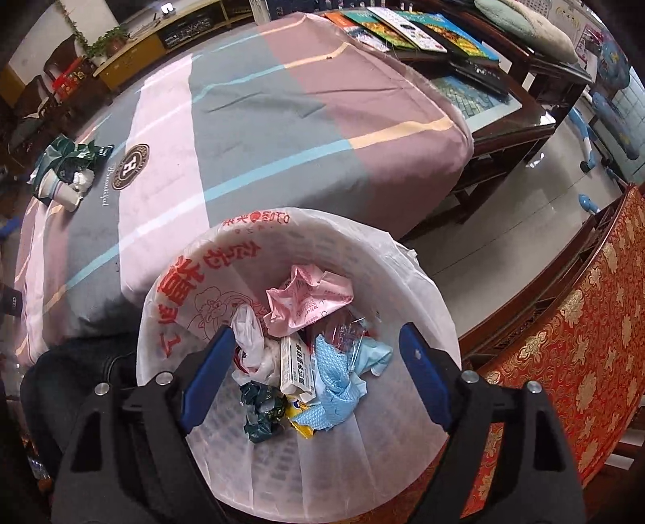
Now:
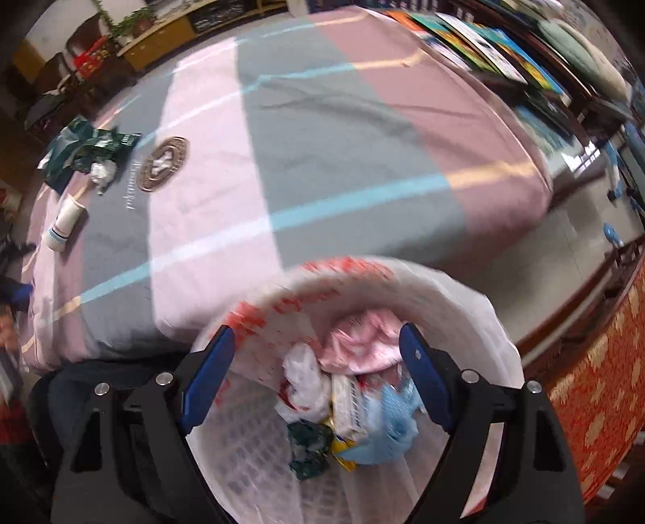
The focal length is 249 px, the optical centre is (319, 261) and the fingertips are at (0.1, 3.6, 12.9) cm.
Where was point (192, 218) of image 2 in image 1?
[150, 202]
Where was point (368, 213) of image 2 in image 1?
[279, 178]
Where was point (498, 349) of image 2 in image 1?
[405, 279]
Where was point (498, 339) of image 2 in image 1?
[403, 269]
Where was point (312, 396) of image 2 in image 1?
[257, 356]
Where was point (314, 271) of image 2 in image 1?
[230, 225]
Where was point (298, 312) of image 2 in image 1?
[227, 266]
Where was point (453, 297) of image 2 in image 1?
[350, 233]
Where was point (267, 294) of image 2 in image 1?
[198, 248]
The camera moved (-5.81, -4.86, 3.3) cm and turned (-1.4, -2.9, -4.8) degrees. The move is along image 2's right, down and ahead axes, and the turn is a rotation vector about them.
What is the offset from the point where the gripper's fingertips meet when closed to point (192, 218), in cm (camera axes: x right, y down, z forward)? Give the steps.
Same point in image 1: (150, 202)
Lens distortion: too large to triangulate
Depth by eye ~ 20.8 cm
Right of the camera ~ -11.8 cm
Down from the camera ~ -4.1 cm
Offset = (right, down, depth) - fingertips = (-11.8, -4.1, 20.8) - (0.1, 3.6, 12.9) = (-11.9, -7.7, 7.9) cm
Between the fingers? no
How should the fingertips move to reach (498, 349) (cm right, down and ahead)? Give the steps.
Same point in image 1: (405, 279)
Lens distortion: too large to triangulate
Depth by eye ~ 13.7 cm
Right of the camera ~ 12.9 cm
Down from the camera ~ 6.3 cm
Offset = (right, down, depth) - fingertips = (12.9, 6.3, 13.7) - (0.1, 3.6, 12.9) = (12.8, 2.7, 0.8) cm
Between the fingers? no
